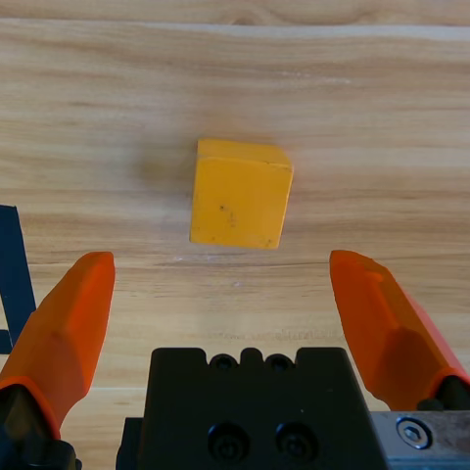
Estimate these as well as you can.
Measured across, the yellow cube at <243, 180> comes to 1.6 inches.
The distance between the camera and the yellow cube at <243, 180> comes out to 6.3 inches.
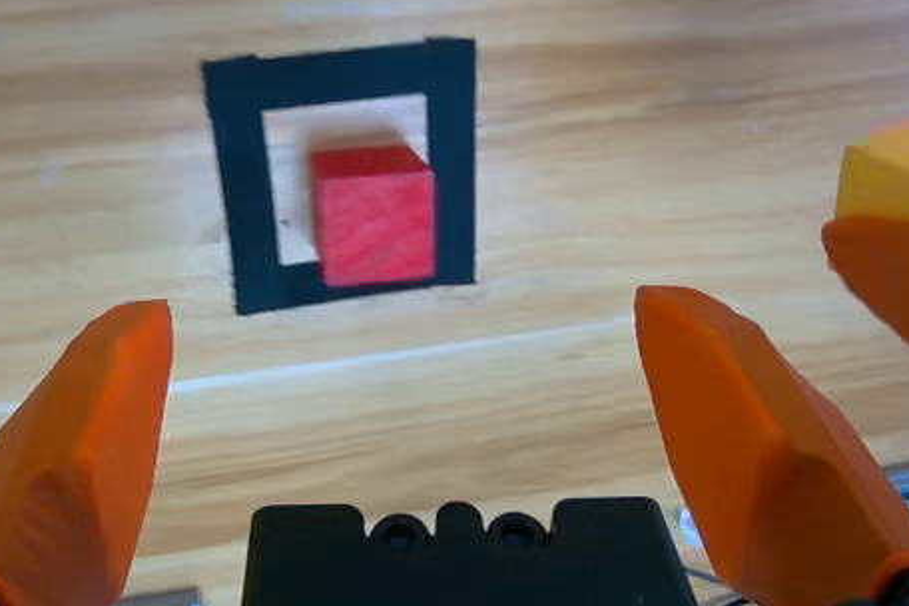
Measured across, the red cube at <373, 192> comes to 1.6 inches.
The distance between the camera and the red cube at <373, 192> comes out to 10.6 inches.
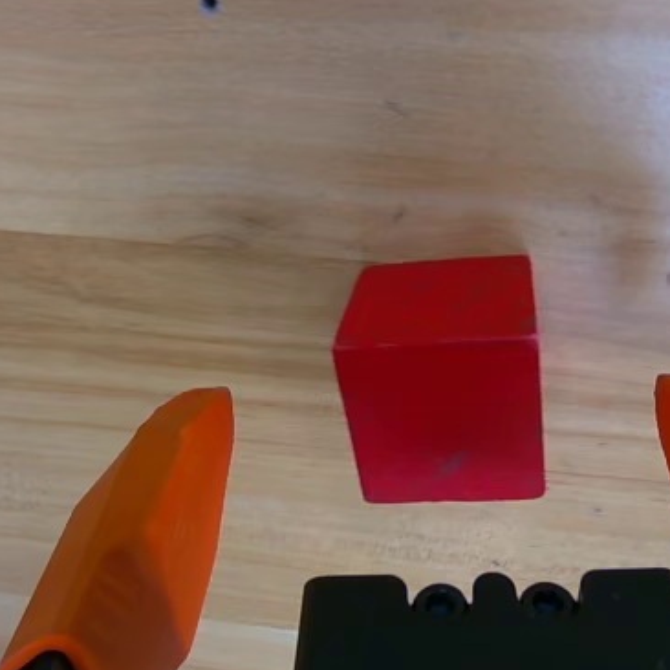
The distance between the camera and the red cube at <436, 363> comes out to 5.4 inches.
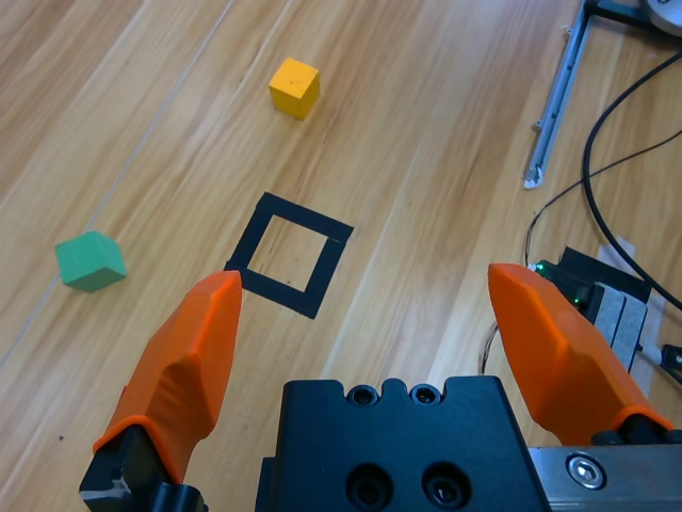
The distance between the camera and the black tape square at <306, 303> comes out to 16.1 inches.
